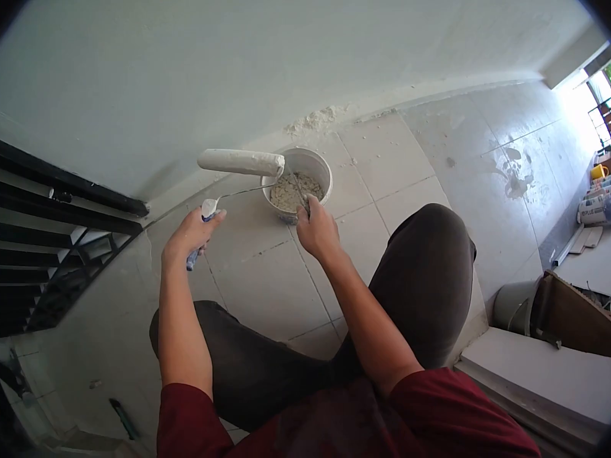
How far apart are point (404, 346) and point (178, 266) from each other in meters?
0.39

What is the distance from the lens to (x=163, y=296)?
0.33 meters

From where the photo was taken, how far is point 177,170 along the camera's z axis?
698 mm

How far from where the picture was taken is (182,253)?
36.6 cm

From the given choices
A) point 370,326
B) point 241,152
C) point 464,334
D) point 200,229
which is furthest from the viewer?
point 464,334

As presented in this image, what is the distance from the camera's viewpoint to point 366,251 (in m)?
0.73

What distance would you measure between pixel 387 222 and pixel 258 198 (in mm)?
442

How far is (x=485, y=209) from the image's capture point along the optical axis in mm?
772

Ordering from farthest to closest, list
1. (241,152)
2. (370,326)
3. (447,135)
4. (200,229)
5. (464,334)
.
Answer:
1. (447,135)
2. (464,334)
3. (241,152)
4. (200,229)
5. (370,326)

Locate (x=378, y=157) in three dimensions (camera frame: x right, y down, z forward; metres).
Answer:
(0.264, -0.259, 0.794)

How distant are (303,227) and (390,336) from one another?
0.24m

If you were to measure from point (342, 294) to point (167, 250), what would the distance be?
313 millimetres

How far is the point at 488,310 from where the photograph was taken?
0.74 m

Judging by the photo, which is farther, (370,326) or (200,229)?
(200,229)

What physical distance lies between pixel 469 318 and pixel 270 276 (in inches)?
30.24

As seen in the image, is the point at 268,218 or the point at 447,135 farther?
the point at 447,135

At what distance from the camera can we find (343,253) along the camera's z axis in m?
0.40

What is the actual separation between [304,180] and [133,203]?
0.58 m

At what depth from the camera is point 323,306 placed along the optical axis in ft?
2.33

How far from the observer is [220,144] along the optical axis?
0.71 metres

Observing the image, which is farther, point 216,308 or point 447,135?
point 447,135

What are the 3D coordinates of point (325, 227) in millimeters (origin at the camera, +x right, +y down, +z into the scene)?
(34, -2, 411)

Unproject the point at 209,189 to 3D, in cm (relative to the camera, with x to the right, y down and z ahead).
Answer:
(-32.4, -13.6, 74.1)
